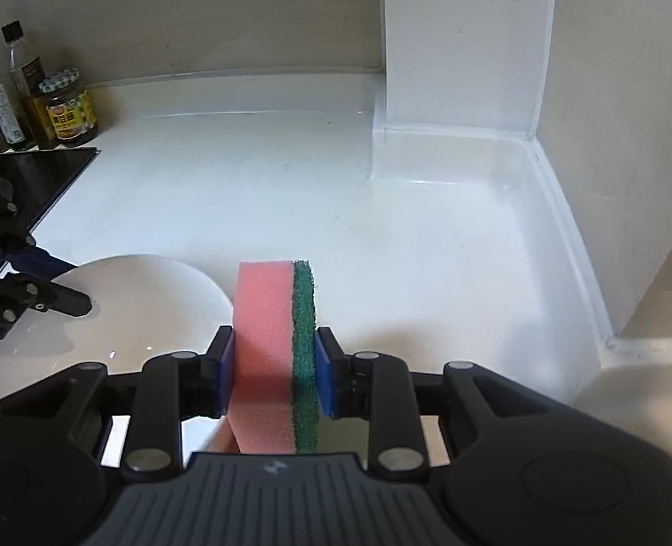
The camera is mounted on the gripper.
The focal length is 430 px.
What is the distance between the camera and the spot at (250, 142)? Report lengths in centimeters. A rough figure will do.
48
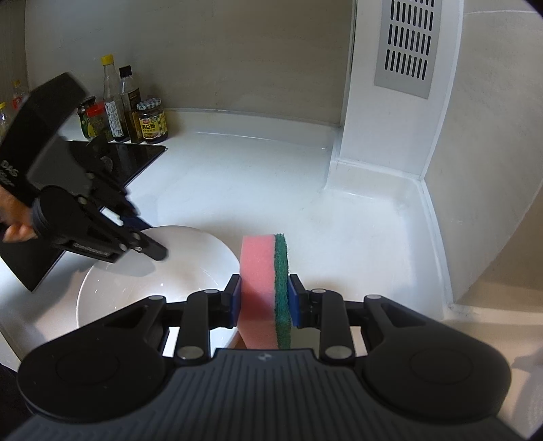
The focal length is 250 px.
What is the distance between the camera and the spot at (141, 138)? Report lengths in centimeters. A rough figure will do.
55
